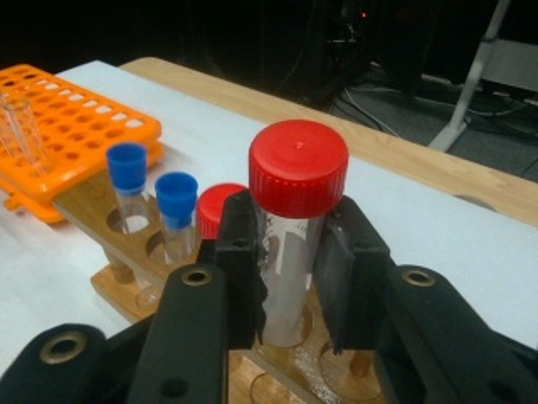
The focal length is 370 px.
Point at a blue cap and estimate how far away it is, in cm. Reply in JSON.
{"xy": [177, 186], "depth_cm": 14.0}
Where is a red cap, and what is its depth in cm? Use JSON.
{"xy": [298, 155], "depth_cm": 7.3}
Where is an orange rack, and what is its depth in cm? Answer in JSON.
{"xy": [86, 122], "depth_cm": 34.1}
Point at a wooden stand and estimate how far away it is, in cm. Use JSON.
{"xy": [298, 374], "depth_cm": 12.1}
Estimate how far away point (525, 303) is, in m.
0.236
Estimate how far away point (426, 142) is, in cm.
152.7
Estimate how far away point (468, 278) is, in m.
0.252
